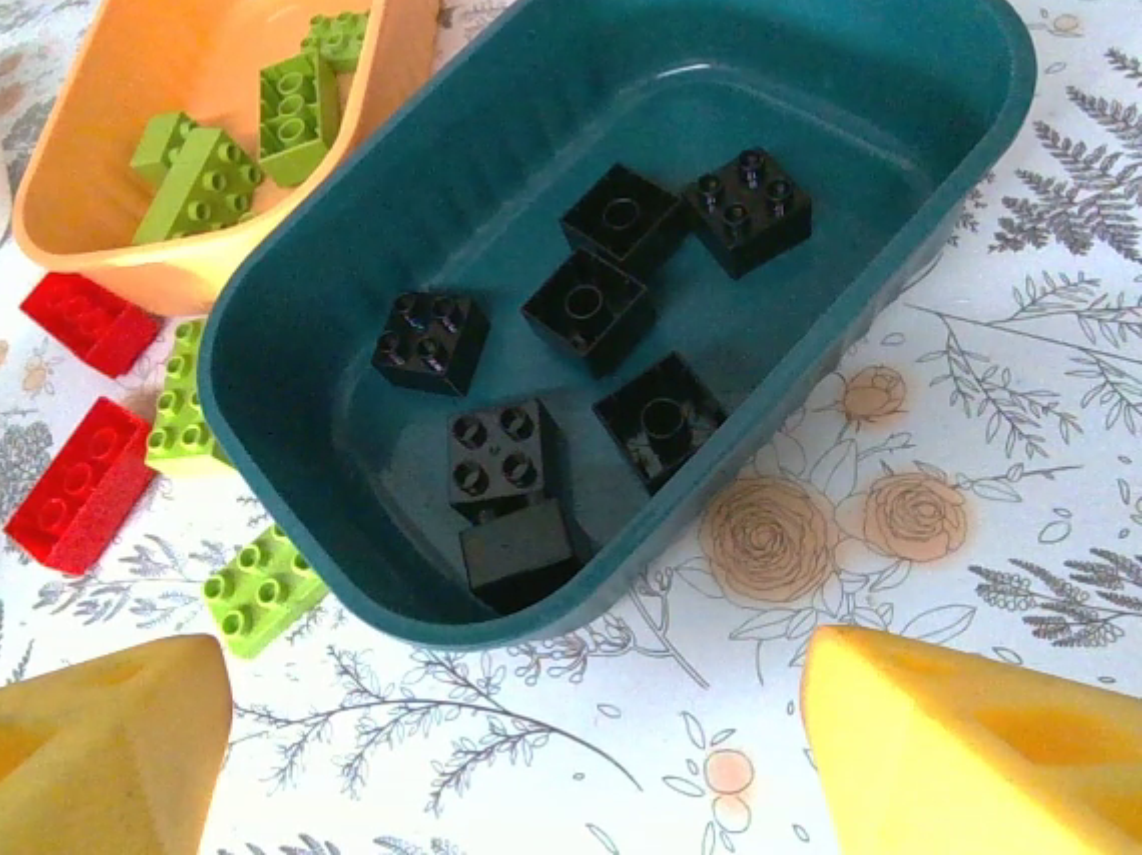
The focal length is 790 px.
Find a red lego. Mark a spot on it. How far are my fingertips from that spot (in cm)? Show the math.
Where the fingertips would meet: pixel (516, 671), depth ≈ 9.3 cm
Red lego: pixel (71, 515), depth ≈ 30.0 cm
Forward = object depth − fingertip depth = 30.0 − 9.3 = 20.7 cm
Right of the fingertips ≈ -17.0 cm
Down from the fingertips ≈ 1.9 cm
Straight-line distance = √(forward² + right² + down²) = √(20.7² + (-17.0)² + 1.9²) = 26.9 cm
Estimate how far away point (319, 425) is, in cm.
28.6
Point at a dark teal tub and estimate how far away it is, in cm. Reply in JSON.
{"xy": [698, 35], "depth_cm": 30.3}
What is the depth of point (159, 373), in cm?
34.5
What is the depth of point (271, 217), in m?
0.267
